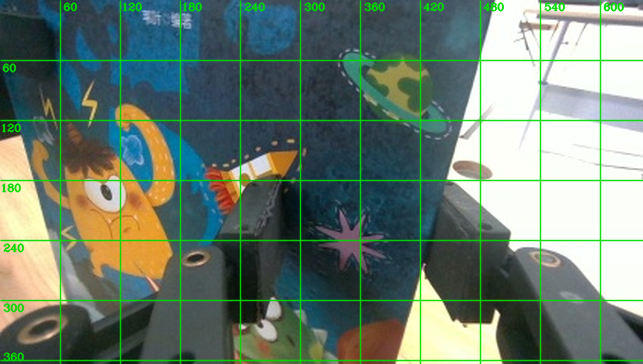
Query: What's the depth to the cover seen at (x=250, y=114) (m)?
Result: 0.093
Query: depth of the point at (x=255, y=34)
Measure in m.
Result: 0.086
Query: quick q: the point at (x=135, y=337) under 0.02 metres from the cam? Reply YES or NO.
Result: NO
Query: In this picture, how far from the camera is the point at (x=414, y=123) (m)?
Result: 0.076
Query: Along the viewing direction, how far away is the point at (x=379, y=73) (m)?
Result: 0.076
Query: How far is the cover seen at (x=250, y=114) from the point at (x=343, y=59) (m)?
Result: 0.031
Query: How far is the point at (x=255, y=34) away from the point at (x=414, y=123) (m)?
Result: 0.047
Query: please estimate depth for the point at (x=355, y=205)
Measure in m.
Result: 0.087
